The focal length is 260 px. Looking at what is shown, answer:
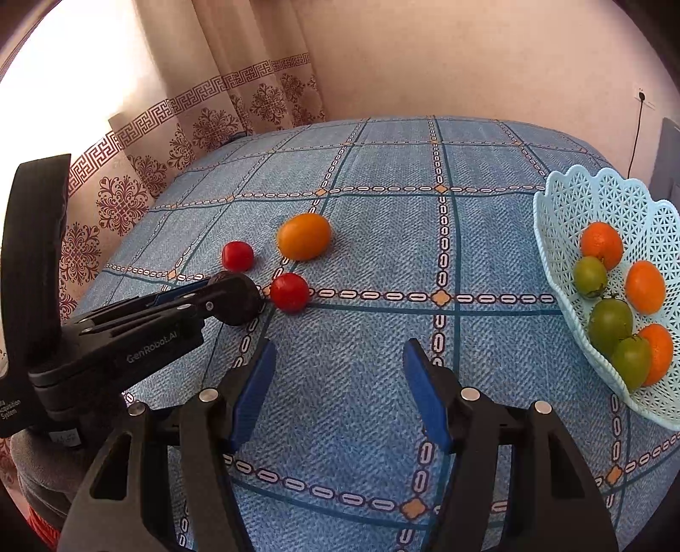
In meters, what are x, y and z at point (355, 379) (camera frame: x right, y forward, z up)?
(0.011, 0.141, -0.057)

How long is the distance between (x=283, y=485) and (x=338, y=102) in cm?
121.0

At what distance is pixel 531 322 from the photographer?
0.13m

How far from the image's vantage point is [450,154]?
273 mm

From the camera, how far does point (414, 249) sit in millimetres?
190

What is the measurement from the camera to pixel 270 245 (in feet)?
0.77

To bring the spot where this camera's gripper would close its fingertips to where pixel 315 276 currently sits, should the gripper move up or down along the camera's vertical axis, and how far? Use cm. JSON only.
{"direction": "up", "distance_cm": 3.9}

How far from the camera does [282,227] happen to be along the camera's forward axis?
0.20 meters

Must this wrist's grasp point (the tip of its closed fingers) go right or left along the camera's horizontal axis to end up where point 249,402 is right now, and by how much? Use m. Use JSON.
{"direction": "left", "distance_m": 0.032}

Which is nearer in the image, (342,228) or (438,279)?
(438,279)

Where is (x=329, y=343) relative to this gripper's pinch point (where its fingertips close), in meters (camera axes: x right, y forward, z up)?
(-0.006, 0.031, -0.004)

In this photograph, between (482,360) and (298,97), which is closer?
(482,360)

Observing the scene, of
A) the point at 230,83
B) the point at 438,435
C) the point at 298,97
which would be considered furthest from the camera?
the point at 298,97

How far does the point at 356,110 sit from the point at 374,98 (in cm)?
10.1

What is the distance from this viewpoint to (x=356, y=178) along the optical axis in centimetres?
27.0

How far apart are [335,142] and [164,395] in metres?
0.39

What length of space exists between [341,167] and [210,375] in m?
0.26

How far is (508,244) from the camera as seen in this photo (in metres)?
0.17

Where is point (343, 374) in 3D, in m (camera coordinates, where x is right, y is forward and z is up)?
(0.004, 0.145, -0.056)

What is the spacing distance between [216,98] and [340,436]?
71.9cm

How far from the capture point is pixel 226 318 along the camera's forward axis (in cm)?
17.3

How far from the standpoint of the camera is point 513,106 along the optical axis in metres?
0.68

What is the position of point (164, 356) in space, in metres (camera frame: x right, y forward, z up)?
(-0.070, 0.086, -0.031)

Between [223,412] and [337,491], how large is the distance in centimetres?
8.2

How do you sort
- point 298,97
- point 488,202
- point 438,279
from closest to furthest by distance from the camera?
point 438,279
point 488,202
point 298,97

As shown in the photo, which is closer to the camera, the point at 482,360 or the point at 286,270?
the point at 482,360

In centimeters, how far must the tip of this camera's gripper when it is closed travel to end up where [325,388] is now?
3.1
